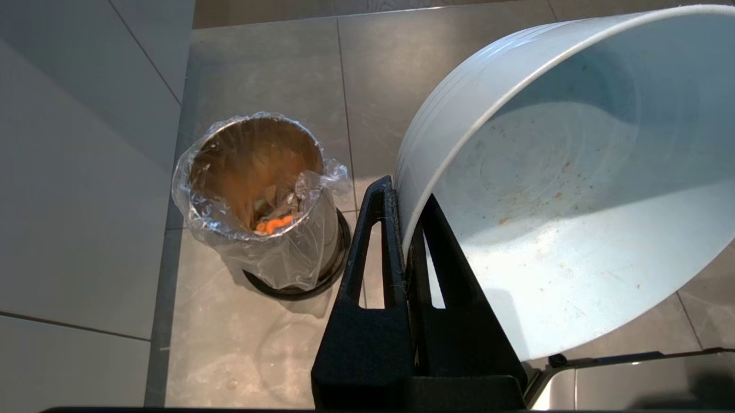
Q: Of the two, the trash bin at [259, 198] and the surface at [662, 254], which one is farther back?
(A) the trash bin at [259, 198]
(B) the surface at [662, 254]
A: A
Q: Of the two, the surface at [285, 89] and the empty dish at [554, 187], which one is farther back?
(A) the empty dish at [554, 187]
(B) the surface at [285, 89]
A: B
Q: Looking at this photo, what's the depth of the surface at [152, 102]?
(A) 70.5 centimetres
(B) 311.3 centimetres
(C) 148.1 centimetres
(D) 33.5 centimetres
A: A
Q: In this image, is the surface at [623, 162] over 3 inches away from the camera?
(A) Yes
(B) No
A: A
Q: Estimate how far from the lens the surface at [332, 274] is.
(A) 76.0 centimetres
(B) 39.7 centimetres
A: A
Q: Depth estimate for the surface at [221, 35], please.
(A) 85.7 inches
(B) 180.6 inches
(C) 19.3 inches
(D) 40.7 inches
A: D
